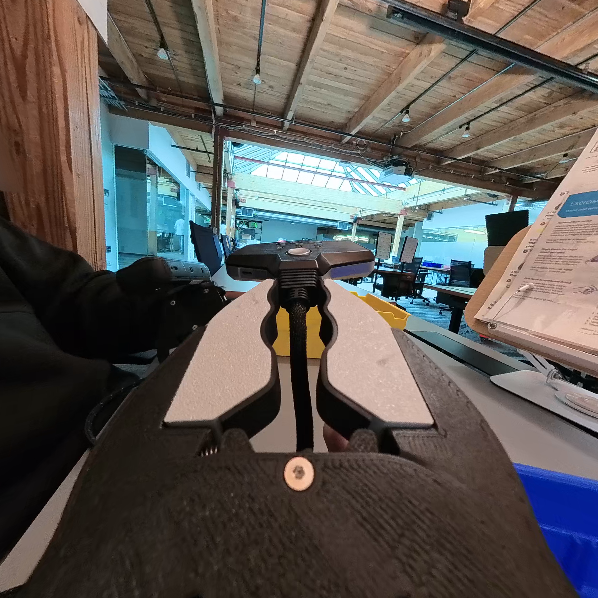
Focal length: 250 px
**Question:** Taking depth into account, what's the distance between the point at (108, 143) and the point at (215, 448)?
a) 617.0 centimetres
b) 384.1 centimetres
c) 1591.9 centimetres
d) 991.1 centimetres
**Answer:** a

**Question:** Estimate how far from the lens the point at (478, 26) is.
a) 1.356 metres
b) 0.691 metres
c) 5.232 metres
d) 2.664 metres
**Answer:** d

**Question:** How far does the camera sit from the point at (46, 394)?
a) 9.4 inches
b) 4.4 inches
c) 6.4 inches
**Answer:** a

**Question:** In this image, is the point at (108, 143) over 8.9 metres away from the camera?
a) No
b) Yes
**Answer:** a

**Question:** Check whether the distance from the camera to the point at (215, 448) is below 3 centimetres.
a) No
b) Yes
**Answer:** a

